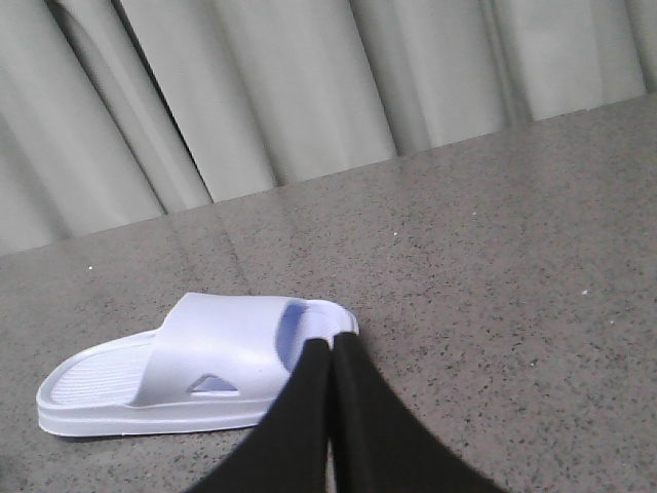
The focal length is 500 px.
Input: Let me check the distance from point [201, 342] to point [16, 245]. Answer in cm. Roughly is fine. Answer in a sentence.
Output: As the crow flies, point [201, 342] to point [16, 245] is 63 centimeters.
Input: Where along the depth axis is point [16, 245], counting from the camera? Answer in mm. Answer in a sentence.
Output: Along the camera's viewing axis, point [16, 245] is 783 millimeters out.
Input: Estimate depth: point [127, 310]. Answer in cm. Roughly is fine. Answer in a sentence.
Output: Along the camera's viewing axis, point [127, 310] is 49 centimeters out.
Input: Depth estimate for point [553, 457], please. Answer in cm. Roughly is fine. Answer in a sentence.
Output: Relative to the camera, point [553, 457] sits at a depth of 24 centimeters.
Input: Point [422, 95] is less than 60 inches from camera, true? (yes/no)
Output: Yes
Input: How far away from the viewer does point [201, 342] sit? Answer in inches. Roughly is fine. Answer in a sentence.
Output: The estimated depth of point [201, 342] from the camera is 12 inches.
